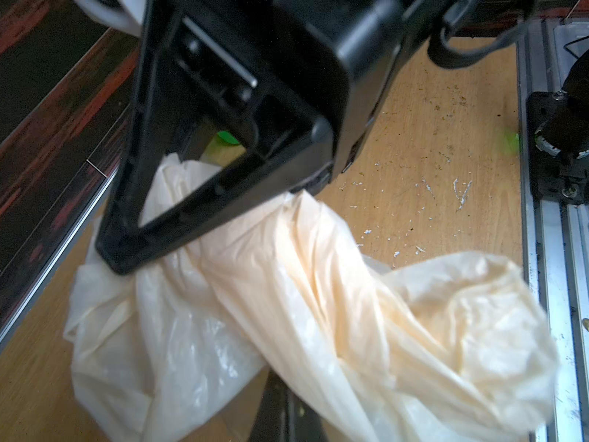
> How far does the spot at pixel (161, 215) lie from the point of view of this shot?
7.5 cm or so.
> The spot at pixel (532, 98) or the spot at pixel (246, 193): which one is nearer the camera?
Looks like the spot at pixel (246, 193).
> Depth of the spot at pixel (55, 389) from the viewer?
I'd say 32.6 cm.
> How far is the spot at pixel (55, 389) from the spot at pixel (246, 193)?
That's roughly 47.1 cm.
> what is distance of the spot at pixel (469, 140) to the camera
I'd estimate 43.0 cm.
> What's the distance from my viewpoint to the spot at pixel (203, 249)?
Its depth is about 7.9 cm.
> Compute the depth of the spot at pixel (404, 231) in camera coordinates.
About 37.3 cm.
